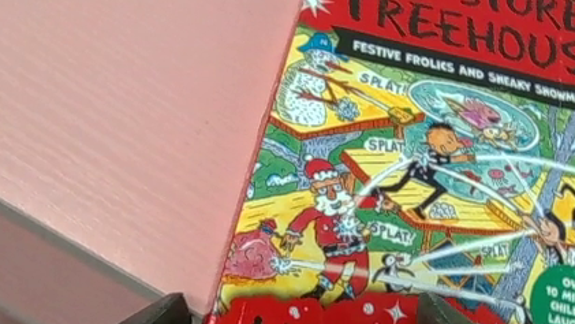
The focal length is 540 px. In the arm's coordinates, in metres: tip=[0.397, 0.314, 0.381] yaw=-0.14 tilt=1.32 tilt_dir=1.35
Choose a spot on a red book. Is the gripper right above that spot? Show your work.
Red book: pixel (450, 146)
Where the gripper would land: (300, 307)
Error right in the image ≈ 0.042 m
Error up in the image ≈ 0.050 m
Image right, in the arm's axes = (cos(yaw), sin(yaw)) = (cos(-0.14), sin(-0.14)) = (0.990, -0.140)
Image up, in the arm's axes = (-sin(yaw), cos(yaw)) = (0.140, 0.990)
Move = error right · image right + error up · image up = 0.042 · (0.990, -0.140) + 0.050 · (0.140, 0.990) = (0.049, 0.044) m
Target = tip + move = (0.397, 0.314) + (0.049, 0.044) = (0.446, 0.358) m
Distance to move = √(0.049² + 0.044²) = 0.066 m
Lined up (within 0.02 m)? 0.066 ≥ 0.02, so no
